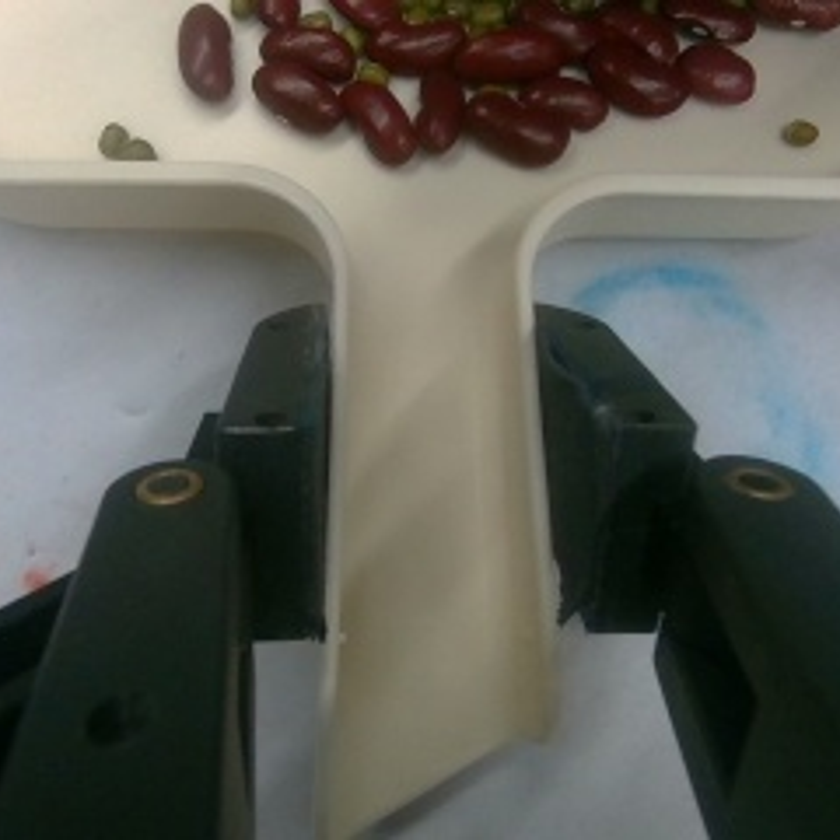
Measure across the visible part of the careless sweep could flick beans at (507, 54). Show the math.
Actual size ~ 1.8 cm
Endpoints: (460, 54), (572, 54)
Size in the image = 572 - 460 = 112 px
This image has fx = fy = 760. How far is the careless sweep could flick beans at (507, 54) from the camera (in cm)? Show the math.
Distance = focal length * actual size / size in the image = 760 * 1.8 / 112 = 12.2 cm
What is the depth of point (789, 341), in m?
0.121
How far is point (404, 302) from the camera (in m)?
0.110
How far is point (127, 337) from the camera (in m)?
0.120
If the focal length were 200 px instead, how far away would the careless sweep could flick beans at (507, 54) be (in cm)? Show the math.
Distance = focal length * actual size / size in the image = 200 * 1.8 / 112 = 3.2 cm
